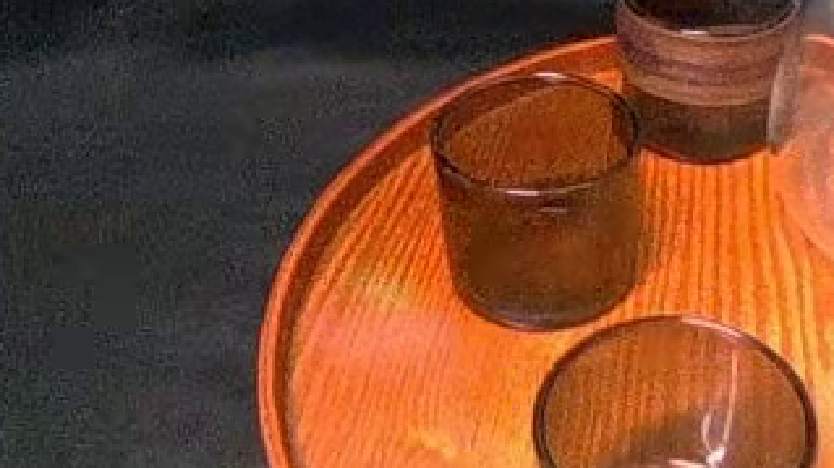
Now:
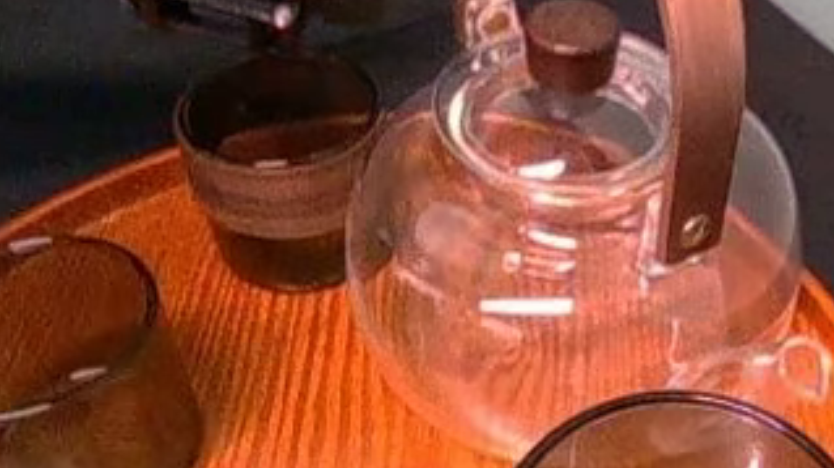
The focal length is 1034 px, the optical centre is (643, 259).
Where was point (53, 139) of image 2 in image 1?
[467, 35]
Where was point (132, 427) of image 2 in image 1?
[609, 229]
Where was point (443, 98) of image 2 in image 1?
out of view
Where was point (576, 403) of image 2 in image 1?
out of view
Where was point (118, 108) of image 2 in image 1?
[517, 15]
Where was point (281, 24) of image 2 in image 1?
out of view
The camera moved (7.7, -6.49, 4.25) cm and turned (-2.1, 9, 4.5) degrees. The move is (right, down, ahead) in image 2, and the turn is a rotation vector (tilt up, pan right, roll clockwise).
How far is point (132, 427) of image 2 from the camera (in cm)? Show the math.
In image 1: (609, 229)
Lens distortion: small
With the camera's turn undone = (609, 229) rotated by (2.1, -9, -4.5) degrees = (440, 199)
Parallax in x = 440 - 132 = 308 px
Pixels from centre = 440 - 643 = -203 px
Depth = (focal length · move right - pixels from centre · move ahead) / parallax = (1034 · 7.7 - (-203) · 4.25) / 308 = (7961.8 - (-862.75)) / 308 = 8824.55 / 308 = 28.7 cm
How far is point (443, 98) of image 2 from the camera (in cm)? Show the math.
In image 1: out of view, so can't triangulate
Depth by eye ≈ 30.2 cm
